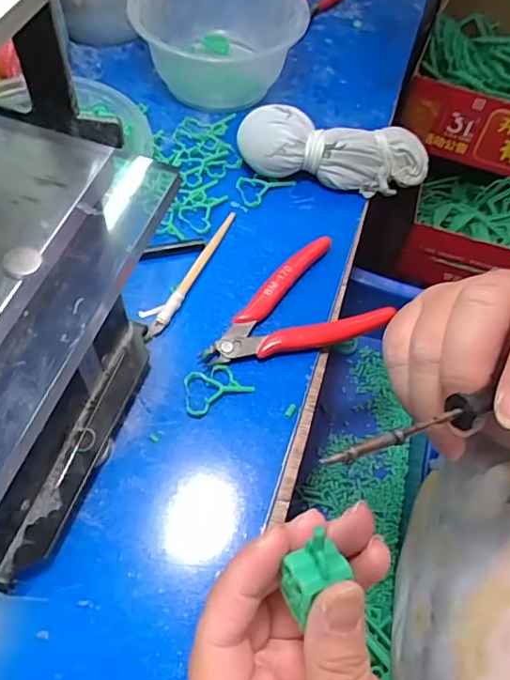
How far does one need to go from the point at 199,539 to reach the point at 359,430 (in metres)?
0.225

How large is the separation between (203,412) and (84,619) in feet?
0.394

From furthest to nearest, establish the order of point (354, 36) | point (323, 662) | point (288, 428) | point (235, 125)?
point (354, 36) → point (235, 125) → point (288, 428) → point (323, 662)

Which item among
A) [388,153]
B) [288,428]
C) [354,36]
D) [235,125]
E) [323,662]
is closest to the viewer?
[323,662]

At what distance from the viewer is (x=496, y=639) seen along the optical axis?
0.207 metres

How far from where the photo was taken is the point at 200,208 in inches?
15.15

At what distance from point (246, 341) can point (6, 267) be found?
0.577 ft

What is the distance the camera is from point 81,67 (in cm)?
46.7

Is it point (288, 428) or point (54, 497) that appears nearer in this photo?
point (54, 497)

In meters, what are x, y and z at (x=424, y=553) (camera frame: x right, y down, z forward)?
(0.085, 0.108, 0.267)

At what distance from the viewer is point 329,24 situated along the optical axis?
51.6 centimetres

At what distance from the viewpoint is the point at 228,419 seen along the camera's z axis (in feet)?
1.006

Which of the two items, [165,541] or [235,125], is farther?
[235,125]

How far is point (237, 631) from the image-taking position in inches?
6.56

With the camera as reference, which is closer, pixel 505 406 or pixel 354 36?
pixel 505 406

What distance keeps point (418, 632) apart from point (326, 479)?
0.185m

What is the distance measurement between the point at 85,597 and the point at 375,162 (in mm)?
329

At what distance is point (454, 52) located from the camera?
707 millimetres

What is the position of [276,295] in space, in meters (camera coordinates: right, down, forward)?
(0.014, -0.028, 0.342)

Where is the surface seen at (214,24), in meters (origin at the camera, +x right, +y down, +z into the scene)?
(-0.035, -0.275, 0.476)

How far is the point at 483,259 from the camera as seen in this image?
2.174 ft

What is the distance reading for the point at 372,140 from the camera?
0.380m

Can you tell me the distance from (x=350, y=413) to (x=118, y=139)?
32.9cm
